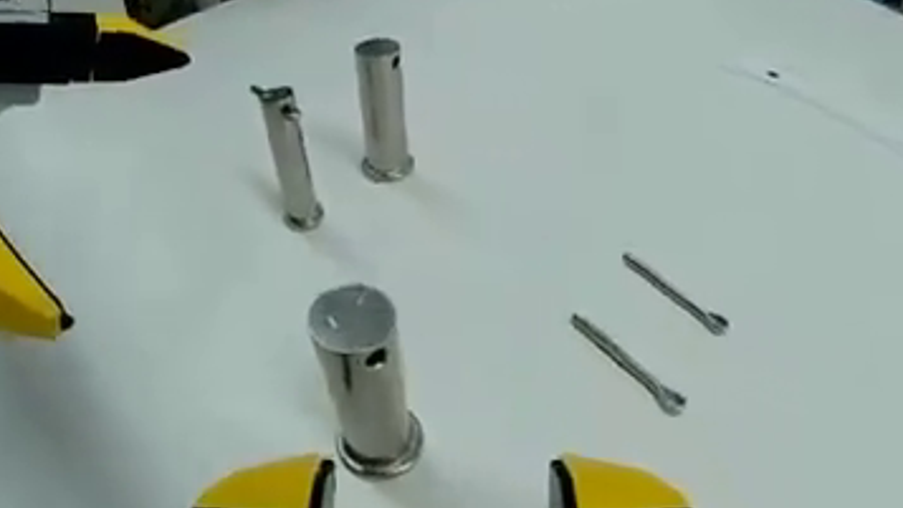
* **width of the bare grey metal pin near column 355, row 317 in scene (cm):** 1.8
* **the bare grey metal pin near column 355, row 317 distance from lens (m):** 0.113
